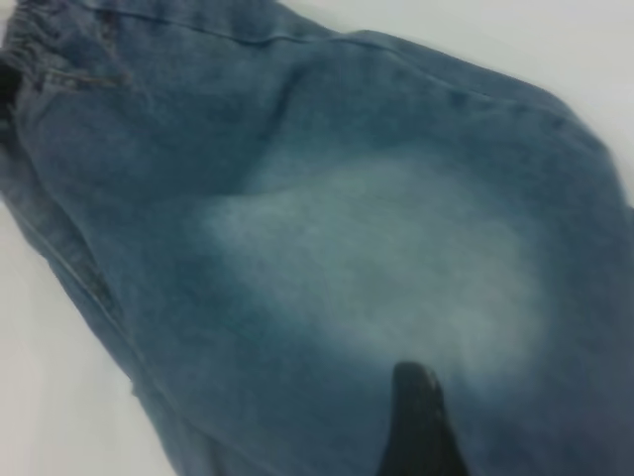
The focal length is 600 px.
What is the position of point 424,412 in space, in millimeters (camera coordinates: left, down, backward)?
(-19, 29, -103)

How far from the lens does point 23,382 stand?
0.37 m

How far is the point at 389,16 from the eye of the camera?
0.41 meters

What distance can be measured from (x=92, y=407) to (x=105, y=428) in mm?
17

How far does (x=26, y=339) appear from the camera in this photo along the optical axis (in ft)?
1.25

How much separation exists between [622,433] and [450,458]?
8.04 inches

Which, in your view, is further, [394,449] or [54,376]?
[54,376]

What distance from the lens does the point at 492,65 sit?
371 mm

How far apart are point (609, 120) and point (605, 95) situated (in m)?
0.02

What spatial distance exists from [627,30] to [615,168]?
9.0 cm

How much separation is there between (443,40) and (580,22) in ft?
0.26

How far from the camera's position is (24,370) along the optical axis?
1.220 feet

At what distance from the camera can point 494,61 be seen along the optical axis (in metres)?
0.37

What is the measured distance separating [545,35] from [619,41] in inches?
1.61

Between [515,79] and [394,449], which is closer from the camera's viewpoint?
[394,449]

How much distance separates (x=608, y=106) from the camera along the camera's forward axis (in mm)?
335

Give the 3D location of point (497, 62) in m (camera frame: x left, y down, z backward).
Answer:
(-0.113, -0.110, -0.370)

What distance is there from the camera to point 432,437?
0.10m

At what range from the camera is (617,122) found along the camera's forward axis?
1.084ft

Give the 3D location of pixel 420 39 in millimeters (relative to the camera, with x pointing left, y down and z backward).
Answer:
(-71, -133, -394)
